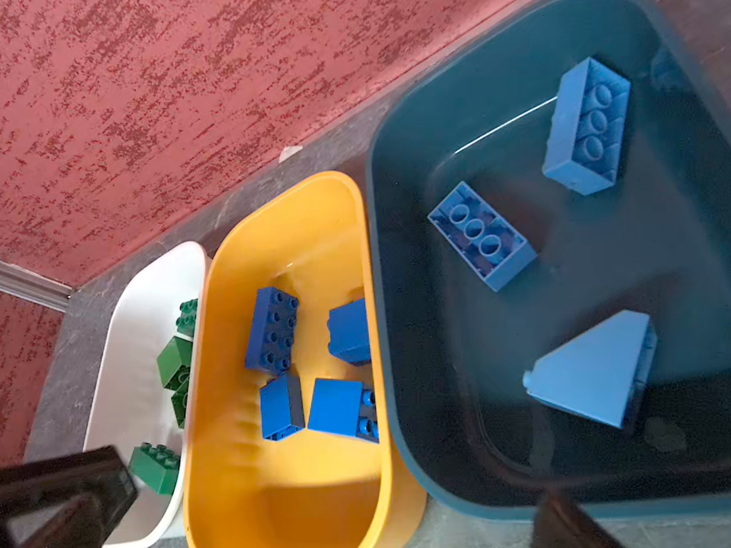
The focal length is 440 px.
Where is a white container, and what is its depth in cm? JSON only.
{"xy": [131, 408], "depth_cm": 45.6}
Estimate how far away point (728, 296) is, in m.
0.199
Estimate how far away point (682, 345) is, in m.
0.204
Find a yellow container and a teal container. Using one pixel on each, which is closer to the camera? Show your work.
Yellow container: pixel (302, 506), depth ~ 30.9 cm
Teal container: pixel (688, 246), depth ~ 21.5 cm
Depths: 21.5 < 30.9
Closer: teal container
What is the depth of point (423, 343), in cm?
25.8
